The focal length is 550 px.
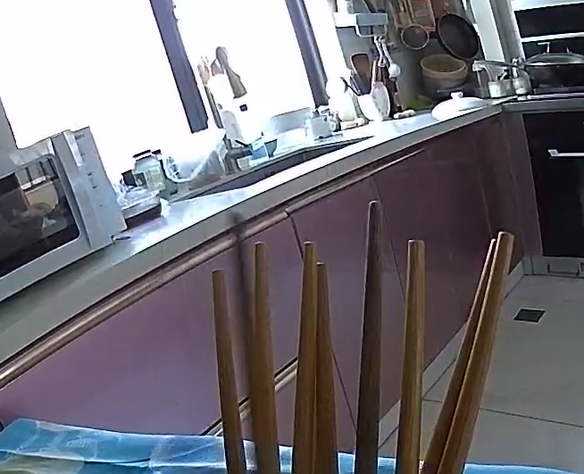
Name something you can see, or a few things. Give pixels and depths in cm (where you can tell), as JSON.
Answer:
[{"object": "microwave", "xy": [7, 237], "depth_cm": 92.6}, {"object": "chopstick", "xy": [330, 396]}]

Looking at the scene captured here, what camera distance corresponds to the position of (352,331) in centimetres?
136.3

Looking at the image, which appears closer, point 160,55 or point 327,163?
point 327,163

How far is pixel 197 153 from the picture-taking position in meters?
1.664

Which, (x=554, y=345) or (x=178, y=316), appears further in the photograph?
(x=554, y=345)

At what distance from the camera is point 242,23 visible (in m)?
2.186

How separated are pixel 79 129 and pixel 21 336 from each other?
1.506 feet

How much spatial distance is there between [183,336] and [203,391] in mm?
118

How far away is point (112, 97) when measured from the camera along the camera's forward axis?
1689 mm

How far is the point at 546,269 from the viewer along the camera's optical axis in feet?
7.535

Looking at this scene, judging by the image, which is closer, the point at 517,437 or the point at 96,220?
the point at 96,220

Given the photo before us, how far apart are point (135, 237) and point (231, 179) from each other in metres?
0.578

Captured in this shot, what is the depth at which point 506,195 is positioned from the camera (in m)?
2.210

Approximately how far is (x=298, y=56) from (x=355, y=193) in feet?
4.160

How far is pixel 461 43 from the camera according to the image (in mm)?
2634

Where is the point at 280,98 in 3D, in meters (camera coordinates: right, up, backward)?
(-0.052, 0.608, -2.336)

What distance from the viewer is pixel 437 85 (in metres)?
2.660

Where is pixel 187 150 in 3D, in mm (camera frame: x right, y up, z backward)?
(-320, 280, -1681)
